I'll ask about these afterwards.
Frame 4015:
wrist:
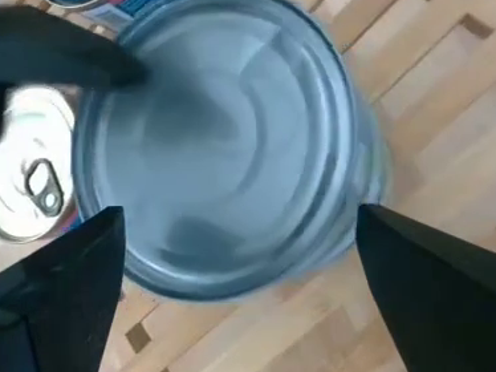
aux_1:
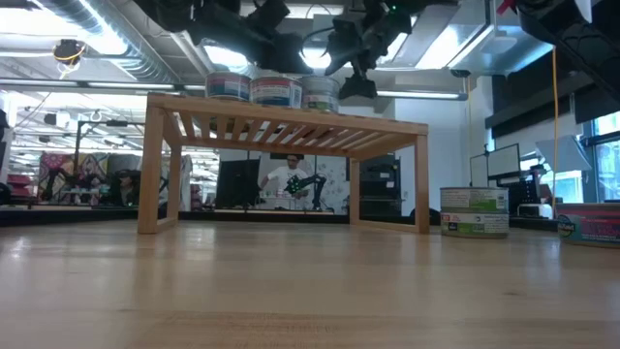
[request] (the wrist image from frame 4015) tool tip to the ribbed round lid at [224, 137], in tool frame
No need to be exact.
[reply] 0 cm left, 2 cm up, 2 cm forward
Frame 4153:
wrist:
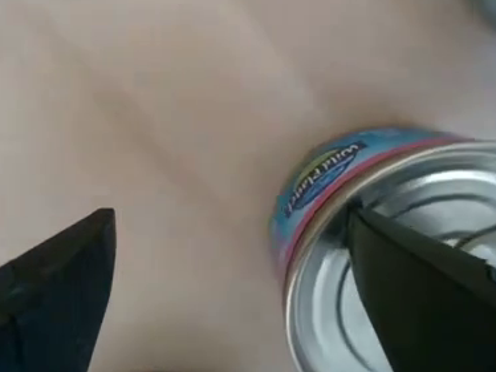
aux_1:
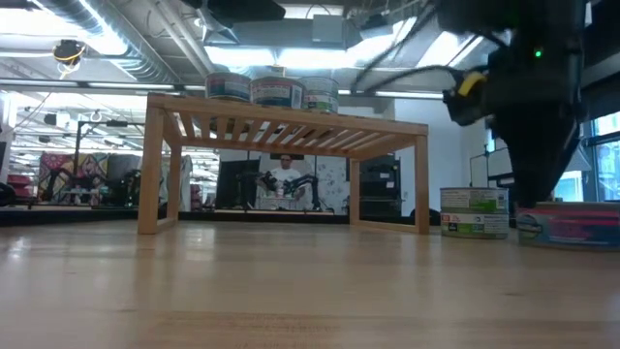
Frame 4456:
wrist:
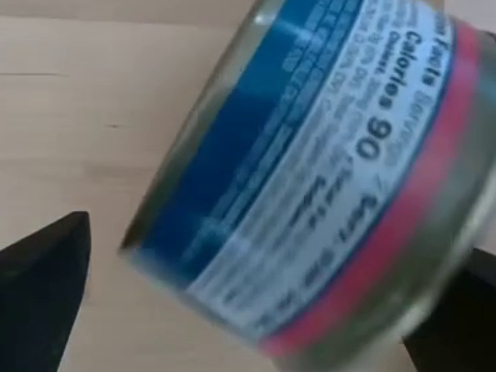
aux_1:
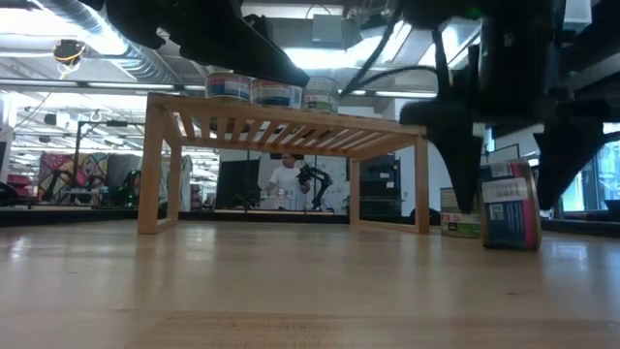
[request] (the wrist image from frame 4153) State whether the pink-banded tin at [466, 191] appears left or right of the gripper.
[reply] right
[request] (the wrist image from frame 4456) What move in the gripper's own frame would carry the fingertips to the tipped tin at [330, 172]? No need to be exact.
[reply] 1 cm right, 3 cm up, 4 cm back
